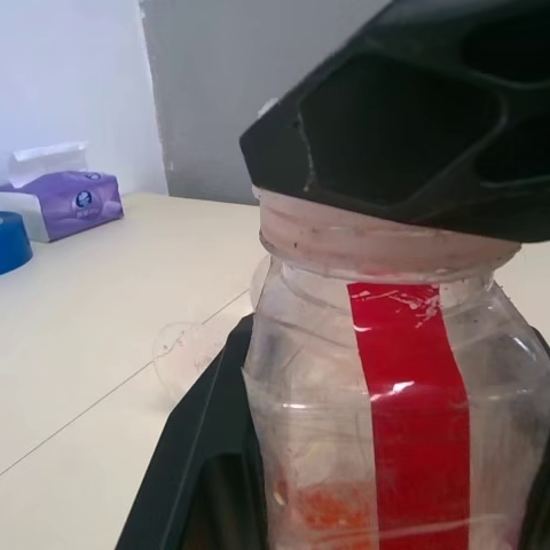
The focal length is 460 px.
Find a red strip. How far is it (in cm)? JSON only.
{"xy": [416, 386], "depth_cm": 5.8}
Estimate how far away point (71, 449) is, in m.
0.25
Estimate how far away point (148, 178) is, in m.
0.81
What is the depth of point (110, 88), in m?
0.71
